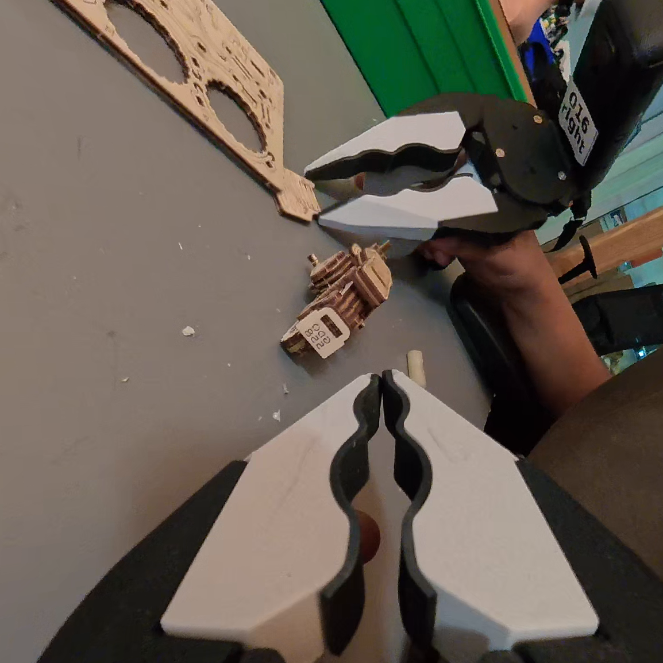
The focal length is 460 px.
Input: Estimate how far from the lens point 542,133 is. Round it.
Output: 12 in
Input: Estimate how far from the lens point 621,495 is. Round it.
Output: 9 in
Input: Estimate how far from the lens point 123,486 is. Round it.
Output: 5 in
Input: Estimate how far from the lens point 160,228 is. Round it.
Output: 7 in
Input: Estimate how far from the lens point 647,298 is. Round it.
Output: 84 in
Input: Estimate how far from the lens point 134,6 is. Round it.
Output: 9 in
